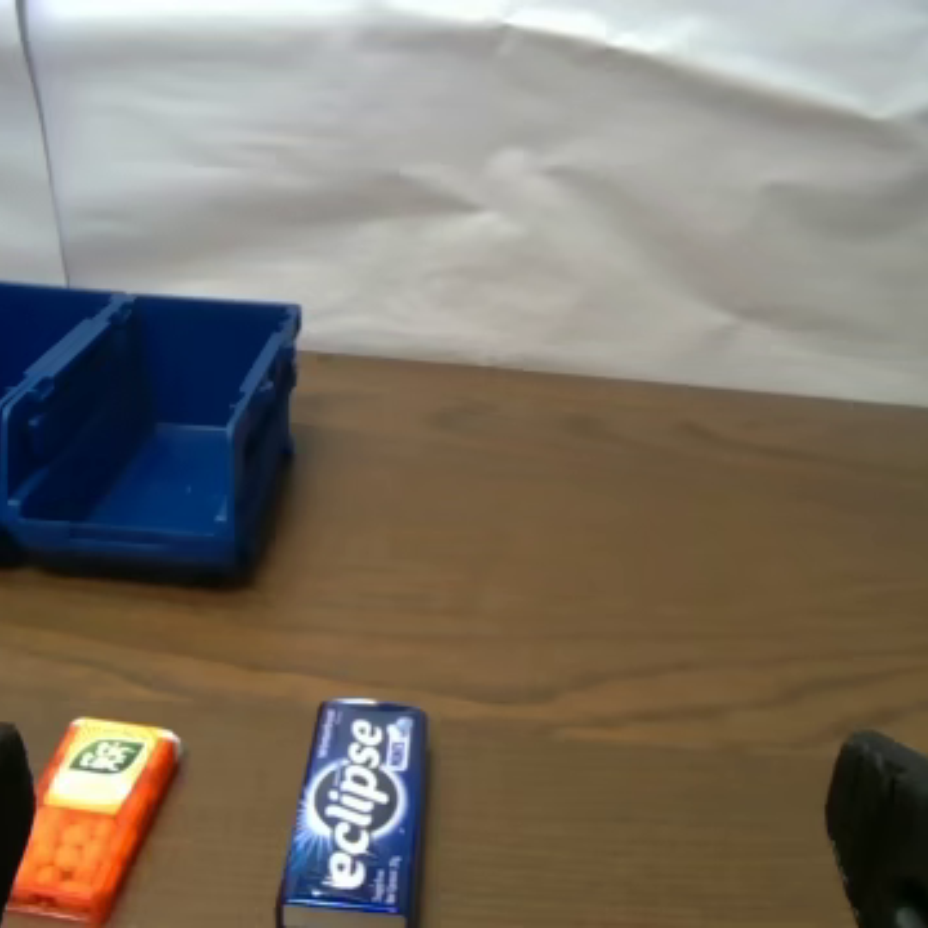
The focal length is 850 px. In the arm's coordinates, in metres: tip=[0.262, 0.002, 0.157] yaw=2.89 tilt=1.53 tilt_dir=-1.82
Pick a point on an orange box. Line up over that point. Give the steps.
Orange box: pixel (112, 769)
Where the gripper would land: below the image
Error right in the image ≈ -0.098 m
Error up in the image ≈ 0.114 m
Image right, in the arm's axes = (cos(yaw), sin(yaw)) = (cos(2.89), sin(2.89)) = (-0.969, 0.249)
Image up, in the arm's axes = (-sin(yaw), cos(yaw)) = (-0.249, -0.969)
Move = error right × image right + error up × image up = -0.098 × (-0.969, 0.249) + 0.114 × (-0.249, -0.969) = (0.067, -0.135) m
Target = tip + move = (0.262, 0.002) + (0.067, -0.135) = (0.329, -0.133) m
Distance to move = √(0.067² + (-0.135)²) = 0.151 m
Lined up before the move (within 0.02 m)? 0.151 ≥ 0.02, so no
